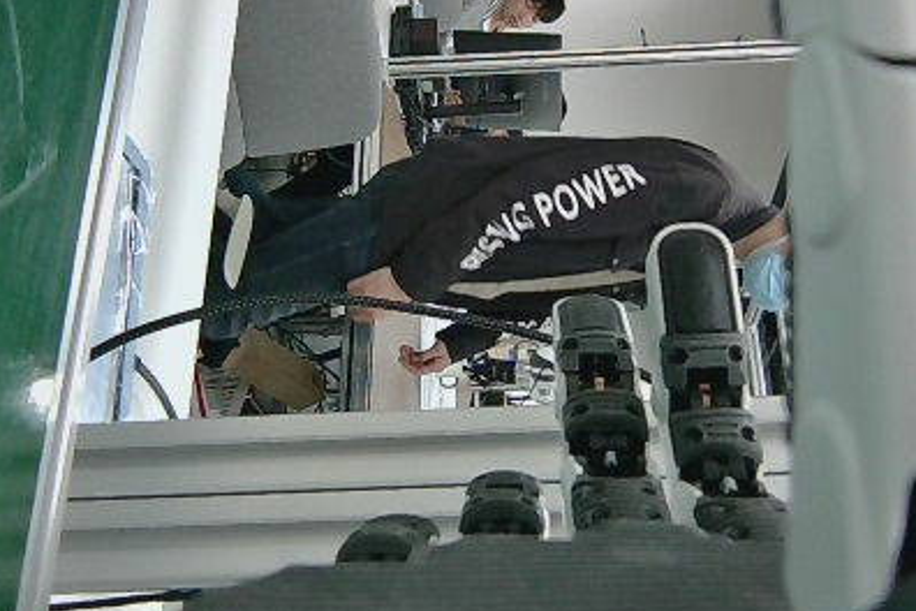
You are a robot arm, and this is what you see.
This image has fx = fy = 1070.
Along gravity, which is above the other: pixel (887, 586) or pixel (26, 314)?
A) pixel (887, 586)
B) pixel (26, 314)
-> A
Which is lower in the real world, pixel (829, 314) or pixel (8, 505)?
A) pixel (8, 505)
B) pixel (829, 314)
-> A
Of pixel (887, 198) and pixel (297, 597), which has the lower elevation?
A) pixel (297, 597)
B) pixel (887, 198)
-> A
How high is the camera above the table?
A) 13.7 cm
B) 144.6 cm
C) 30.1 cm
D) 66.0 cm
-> A
